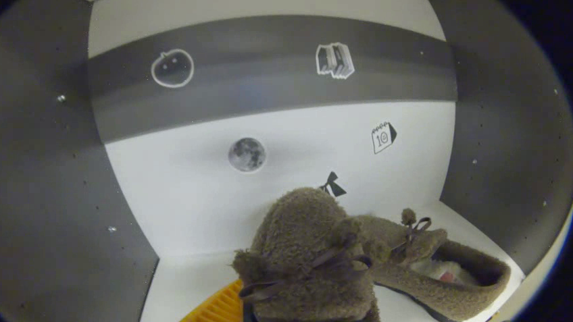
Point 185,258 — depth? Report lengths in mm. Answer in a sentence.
Measured from the camera, point 185,258 is 245 mm away.
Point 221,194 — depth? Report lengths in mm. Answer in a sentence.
Measured from the camera, point 221,194 is 257 mm away.
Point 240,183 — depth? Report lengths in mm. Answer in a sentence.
Measured from the camera, point 240,183 is 258 mm away.
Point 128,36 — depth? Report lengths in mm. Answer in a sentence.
Measured from the camera, point 128,36 is 156 mm away.
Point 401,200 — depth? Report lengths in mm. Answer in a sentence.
Measured from the camera, point 401,200 is 334 mm away.
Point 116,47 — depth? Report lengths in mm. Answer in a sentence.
Measured from the camera, point 116,47 is 155 mm away.
